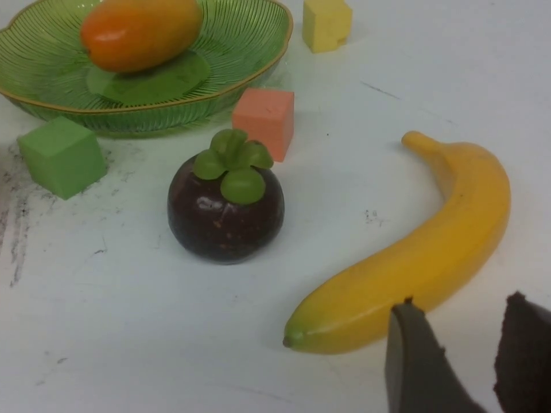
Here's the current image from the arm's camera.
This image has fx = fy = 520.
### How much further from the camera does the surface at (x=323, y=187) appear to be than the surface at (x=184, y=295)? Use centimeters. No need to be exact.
6

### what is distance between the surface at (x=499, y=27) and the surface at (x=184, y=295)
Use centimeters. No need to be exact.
42

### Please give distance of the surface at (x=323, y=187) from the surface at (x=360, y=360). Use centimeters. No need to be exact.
13

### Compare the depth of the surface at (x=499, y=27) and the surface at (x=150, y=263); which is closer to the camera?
surface at (x=150, y=263)

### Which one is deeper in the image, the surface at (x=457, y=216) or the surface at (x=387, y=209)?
surface at (x=387, y=209)

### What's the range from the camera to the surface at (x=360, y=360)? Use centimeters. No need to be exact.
24

